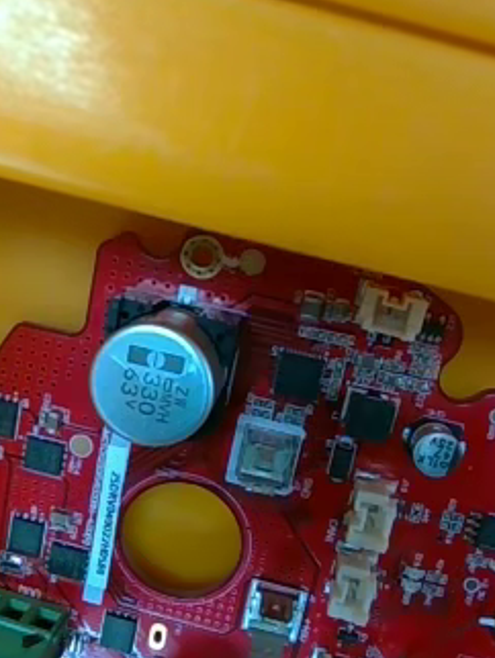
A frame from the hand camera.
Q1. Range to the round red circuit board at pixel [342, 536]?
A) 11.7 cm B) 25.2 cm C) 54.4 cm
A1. A)

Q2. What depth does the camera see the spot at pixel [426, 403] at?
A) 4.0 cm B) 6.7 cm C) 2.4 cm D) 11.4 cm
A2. D)

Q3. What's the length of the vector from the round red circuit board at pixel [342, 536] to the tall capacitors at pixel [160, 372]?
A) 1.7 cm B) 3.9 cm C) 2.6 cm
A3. B)

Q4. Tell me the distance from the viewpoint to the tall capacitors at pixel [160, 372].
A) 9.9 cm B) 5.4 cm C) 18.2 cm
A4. A)

